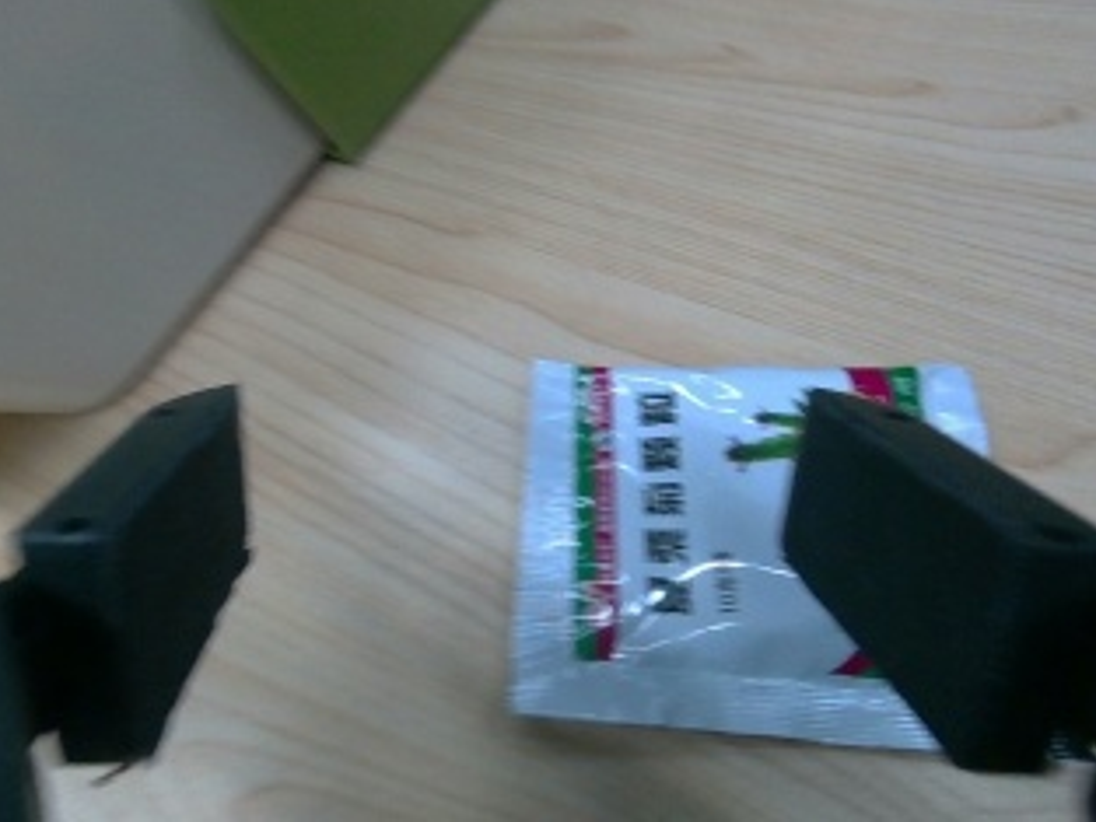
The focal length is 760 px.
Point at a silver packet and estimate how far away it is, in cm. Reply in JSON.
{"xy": [719, 547], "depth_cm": 13.1}
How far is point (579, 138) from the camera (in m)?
0.206
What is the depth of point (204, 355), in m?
0.179
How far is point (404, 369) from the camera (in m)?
0.170
